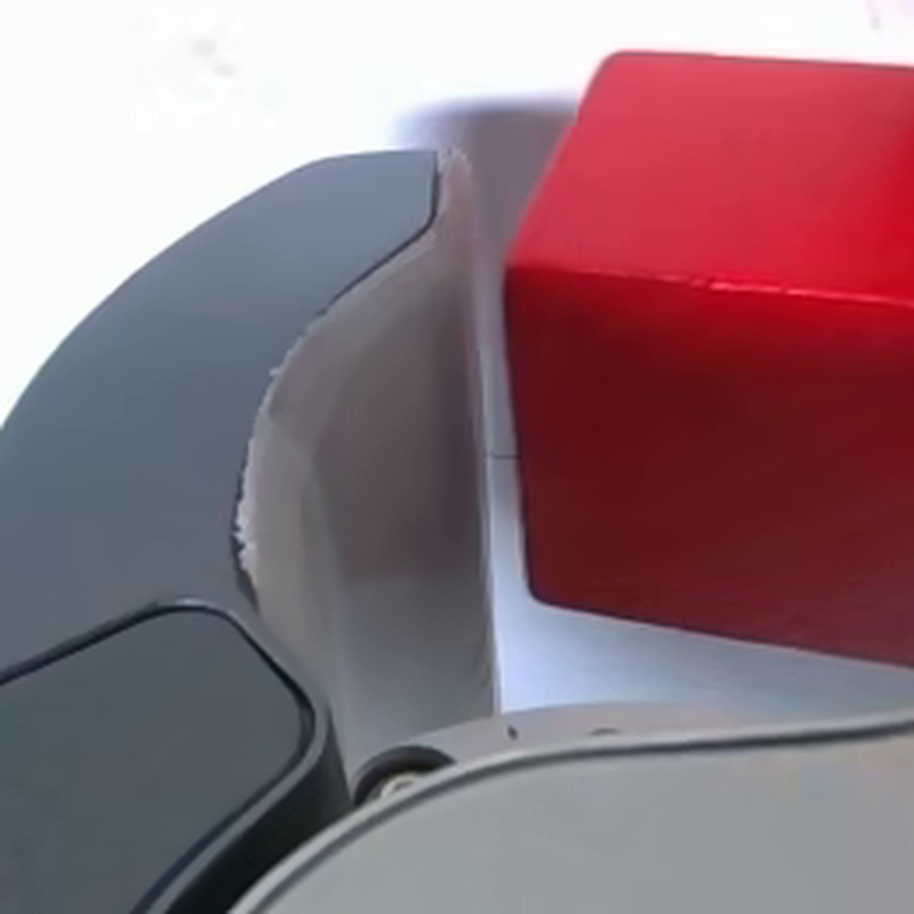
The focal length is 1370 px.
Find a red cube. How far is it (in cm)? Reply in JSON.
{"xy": [761, 355], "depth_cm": 11.0}
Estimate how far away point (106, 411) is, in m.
0.089
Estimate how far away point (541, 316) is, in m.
0.115
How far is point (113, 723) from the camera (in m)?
0.069
